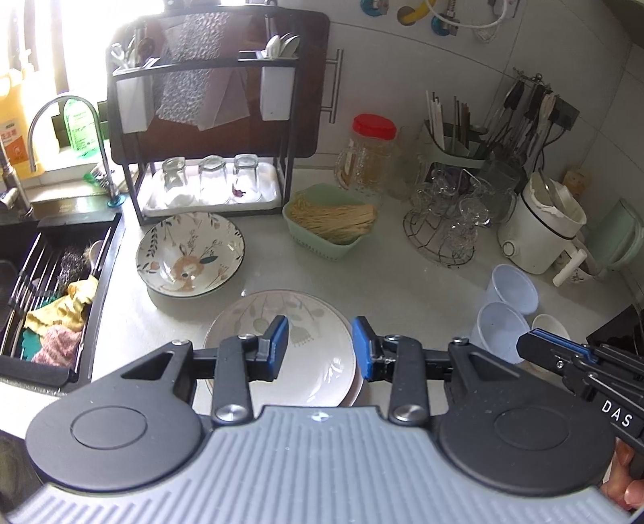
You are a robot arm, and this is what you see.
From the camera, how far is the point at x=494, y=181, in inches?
approx. 24.3 inches
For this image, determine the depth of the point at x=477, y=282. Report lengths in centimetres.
approx. 55.2 centimetres
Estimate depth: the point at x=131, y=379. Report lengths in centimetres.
approx. 7.0 centimetres
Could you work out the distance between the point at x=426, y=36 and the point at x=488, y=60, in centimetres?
approx. 18.7 centimetres
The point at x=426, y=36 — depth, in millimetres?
approx. 497 millimetres
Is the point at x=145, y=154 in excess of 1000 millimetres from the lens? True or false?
false
